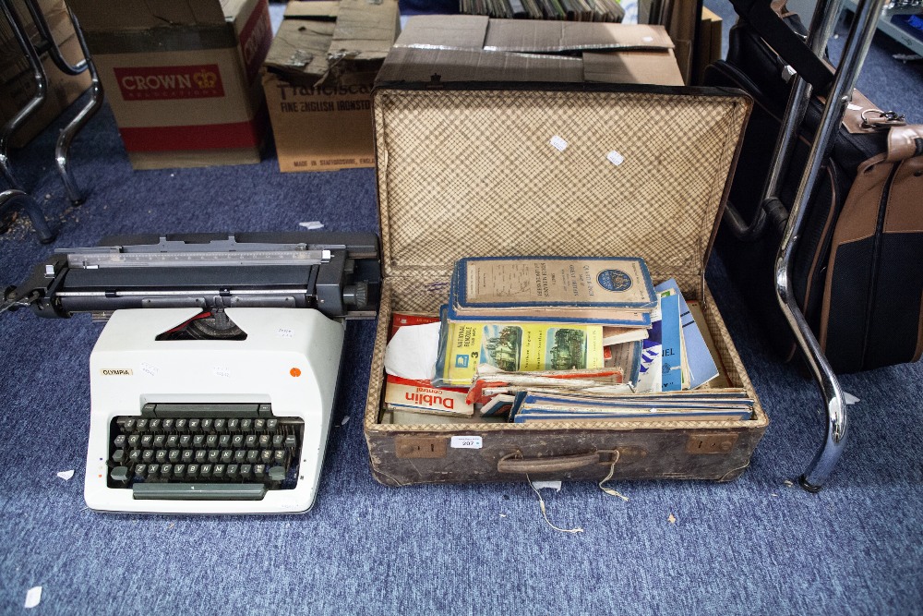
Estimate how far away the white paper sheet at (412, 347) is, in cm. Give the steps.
Endpoints: (412, 325), (412, 380)
Real size ≈ 11.7 cm
Apparent size = 380 − 325 = 55 px
Focal length ≈ 630 px
Distance = focal length × real size / apparent size = 630 × 11.7 / 55 = 134.0 cm
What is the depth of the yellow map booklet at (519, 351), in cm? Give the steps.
Endpoints: (439, 345), (603, 362)
Real size ≈ 32.4 cm
Apparent size = √((603 − 439)² + (362 − 345)²) = 165 px
Distance = focal length × real size / apparent size = 630 × 32.4 / 165 = 123.7 cm
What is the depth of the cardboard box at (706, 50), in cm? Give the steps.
Endpoints: (704, 5), (695, 85)
Real size ≈ 26.0 cm
Apparent size = √((704 − 695)² + (85 − 5)²) = 81 px
Distance = focal length × real size / apparent size = 630 × 26.0 / 81 = 202.2 cm
